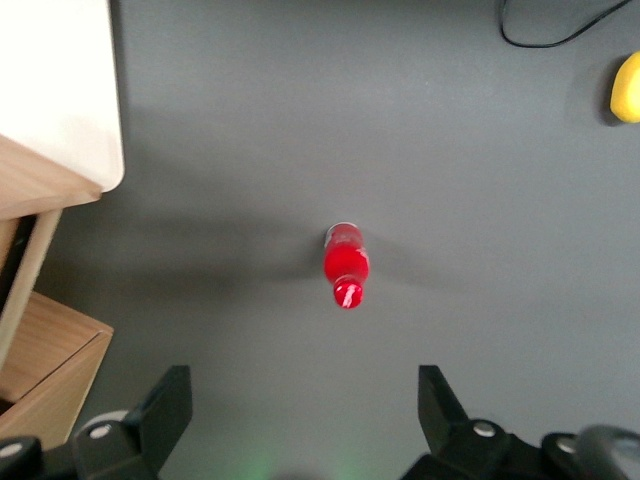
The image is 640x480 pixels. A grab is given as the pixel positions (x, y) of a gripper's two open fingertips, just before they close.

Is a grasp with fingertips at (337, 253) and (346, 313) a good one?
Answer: Yes

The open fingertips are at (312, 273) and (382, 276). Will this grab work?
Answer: Yes

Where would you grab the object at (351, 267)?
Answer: [[311, 278], [383, 286]]

